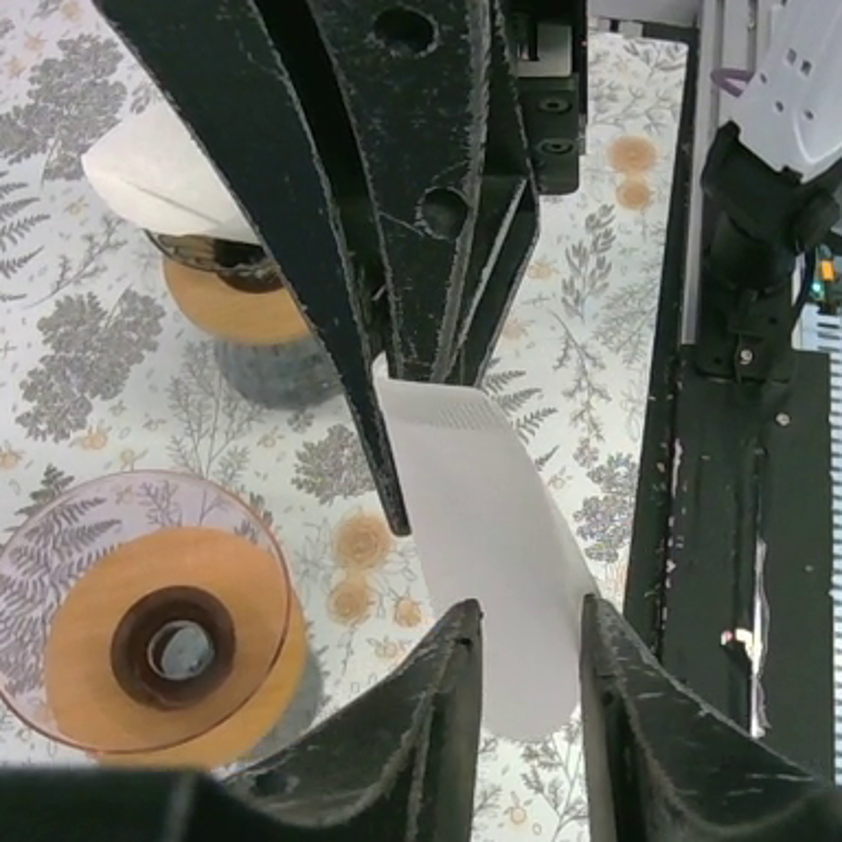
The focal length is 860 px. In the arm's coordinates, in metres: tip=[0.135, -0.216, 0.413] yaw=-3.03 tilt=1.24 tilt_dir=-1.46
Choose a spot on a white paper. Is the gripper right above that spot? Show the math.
White paper: at (485, 487)
Going straight down, the gripper lands at: (534, 783)
Gap right in the image ≈ -0.009 m
Gap up in the image ≈ 0.029 m
Image right, in the arm's axes = (cos(yaw), sin(yaw)) = (cos(-3.03), sin(-3.03)) = (-0.994, -0.111)
Image up, in the arm's axes = (-sin(yaw), cos(yaw)) = (0.111, -0.994)
Move = gap right × image right + gap up × image up = -0.009 × (-0.994, -0.111) + 0.029 × (0.111, -0.994) = (0.012, -0.028) m
Goal = tip + move = (0.135, -0.216) + (0.012, -0.028) = (0.147, -0.244) m
Distance to move = √(0.012² + (-0.028)²) = 0.030 m
Lined up (within 0.02 m)? 0.030 ≥ 0.02, so no
